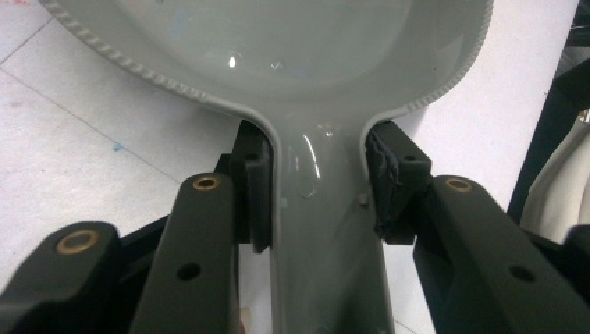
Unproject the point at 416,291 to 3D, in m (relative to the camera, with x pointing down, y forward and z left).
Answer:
(0.052, 0.126, -0.051)

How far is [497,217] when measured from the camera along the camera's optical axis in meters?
0.065

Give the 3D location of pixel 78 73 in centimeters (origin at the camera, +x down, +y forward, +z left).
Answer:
(-3.2, 10.3, 7.5)

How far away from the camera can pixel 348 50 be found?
0.407ft

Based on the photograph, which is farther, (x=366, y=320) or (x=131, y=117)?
(x=131, y=117)

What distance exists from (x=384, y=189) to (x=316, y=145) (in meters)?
0.024

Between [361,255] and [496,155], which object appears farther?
[496,155]

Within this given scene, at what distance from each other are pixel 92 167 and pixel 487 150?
6.75 inches

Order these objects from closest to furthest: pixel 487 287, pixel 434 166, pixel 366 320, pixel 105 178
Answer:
pixel 487 287
pixel 366 320
pixel 105 178
pixel 434 166

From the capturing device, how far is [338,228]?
0.083m

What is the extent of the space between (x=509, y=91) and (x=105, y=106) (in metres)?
0.192

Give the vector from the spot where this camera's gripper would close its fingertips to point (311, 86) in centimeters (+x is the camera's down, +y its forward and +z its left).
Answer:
(-2.6, 0.7, -0.1)

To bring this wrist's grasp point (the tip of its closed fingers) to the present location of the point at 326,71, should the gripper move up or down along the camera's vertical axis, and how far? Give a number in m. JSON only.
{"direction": "up", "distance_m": 0.033}

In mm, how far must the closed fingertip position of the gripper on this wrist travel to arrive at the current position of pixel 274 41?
46

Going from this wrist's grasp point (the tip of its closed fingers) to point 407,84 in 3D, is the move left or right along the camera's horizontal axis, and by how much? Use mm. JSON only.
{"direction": "right", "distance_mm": 36}

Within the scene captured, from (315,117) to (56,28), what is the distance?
0.095 meters

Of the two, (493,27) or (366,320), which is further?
(493,27)

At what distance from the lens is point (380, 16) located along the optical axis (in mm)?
132

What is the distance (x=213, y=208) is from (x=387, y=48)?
10.4cm

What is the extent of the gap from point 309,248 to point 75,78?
0.097 meters

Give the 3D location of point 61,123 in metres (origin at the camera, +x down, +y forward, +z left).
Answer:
(-0.015, 0.099, 0.077)

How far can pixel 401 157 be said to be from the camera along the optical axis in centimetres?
7.6

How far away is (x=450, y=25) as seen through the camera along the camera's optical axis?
11.9 cm

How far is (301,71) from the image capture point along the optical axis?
116 millimetres

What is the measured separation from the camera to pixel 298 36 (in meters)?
0.118

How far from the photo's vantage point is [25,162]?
0.308 ft

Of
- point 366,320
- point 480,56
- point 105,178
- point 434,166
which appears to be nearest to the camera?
point 366,320
